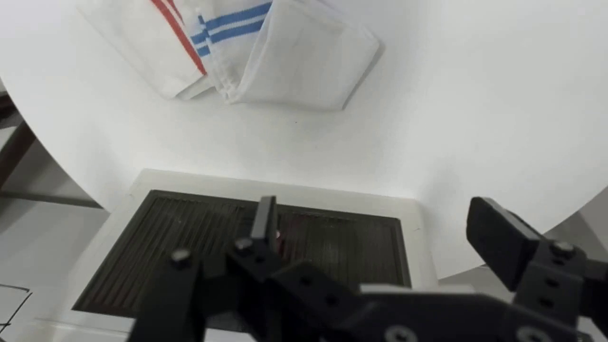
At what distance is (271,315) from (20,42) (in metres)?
0.55

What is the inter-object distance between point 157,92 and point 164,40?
8.7cm

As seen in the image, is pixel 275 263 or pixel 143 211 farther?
pixel 143 211

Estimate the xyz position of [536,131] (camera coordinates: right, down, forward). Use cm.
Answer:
(29.9, -5.2, 45.1)

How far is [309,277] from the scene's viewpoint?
92 millimetres

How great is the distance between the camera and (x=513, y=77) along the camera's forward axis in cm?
40.9

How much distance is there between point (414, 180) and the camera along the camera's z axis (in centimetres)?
52.2

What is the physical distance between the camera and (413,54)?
407 mm

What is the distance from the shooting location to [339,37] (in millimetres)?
405

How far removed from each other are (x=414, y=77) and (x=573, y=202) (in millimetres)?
320

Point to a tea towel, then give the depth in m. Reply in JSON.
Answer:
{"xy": [308, 62], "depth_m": 0.427}

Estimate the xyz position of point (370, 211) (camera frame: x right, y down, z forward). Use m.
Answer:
(0.098, 0.059, 0.526)

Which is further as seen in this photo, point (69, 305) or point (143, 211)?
point (143, 211)

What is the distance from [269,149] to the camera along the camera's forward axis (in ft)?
1.70

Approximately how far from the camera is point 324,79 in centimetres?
43.9

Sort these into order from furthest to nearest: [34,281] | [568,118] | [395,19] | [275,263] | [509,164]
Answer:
[34,281] > [509,164] > [568,118] > [395,19] > [275,263]

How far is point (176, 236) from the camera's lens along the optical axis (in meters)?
0.47

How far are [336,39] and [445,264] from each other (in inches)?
17.79

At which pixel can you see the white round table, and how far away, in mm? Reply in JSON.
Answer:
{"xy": [475, 95], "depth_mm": 429}
